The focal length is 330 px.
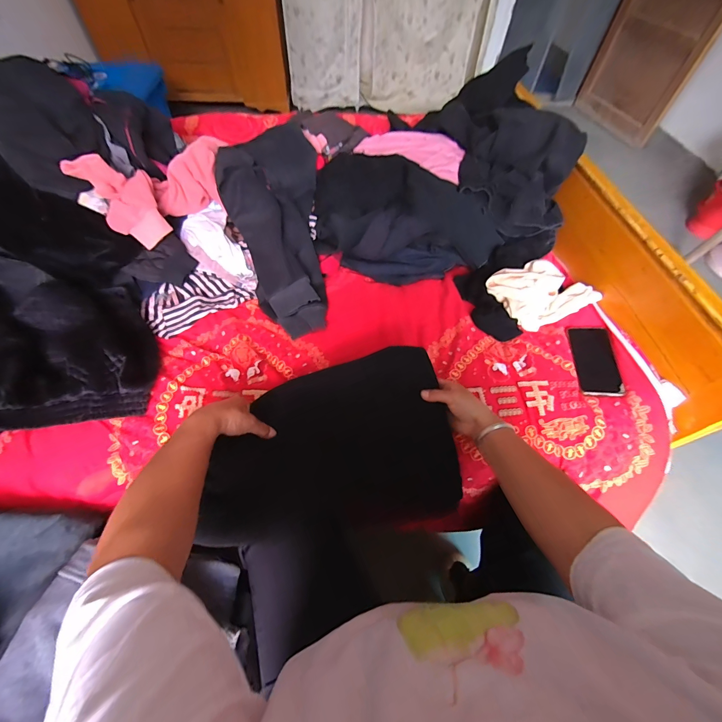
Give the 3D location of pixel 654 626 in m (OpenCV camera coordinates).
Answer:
(0.202, 0.183, 0.227)

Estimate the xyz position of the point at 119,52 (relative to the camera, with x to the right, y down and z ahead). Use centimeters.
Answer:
(-135.1, -172.6, 184.3)

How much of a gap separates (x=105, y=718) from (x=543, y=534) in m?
0.427

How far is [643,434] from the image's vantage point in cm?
56.3

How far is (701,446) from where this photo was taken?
44.72 inches

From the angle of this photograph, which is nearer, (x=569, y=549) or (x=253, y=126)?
(x=569, y=549)

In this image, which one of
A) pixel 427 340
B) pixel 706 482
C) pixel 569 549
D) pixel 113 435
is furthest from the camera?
pixel 706 482

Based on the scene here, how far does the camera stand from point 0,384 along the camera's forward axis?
0.555 meters

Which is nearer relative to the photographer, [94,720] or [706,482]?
[94,720]

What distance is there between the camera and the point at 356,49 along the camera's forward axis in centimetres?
193.3

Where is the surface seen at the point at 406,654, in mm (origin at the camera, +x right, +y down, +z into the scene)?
(36, 233, 262)

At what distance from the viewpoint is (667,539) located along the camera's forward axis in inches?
42.76

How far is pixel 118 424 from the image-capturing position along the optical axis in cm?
56.5

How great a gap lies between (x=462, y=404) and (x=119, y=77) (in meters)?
2.125

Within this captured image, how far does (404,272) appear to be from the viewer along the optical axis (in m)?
0.822

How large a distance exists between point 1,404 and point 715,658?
882 mm

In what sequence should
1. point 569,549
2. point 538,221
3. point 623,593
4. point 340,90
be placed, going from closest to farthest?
point 623,593 → point 569,549 → point 538,221 → point 340,90

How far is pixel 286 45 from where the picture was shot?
1954 mm

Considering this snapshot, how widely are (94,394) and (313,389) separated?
366mm

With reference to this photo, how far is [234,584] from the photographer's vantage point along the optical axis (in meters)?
0.478

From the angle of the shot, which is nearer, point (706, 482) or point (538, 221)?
point (538, 221)

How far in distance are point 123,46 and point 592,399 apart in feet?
9.212

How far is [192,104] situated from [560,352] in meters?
2.654
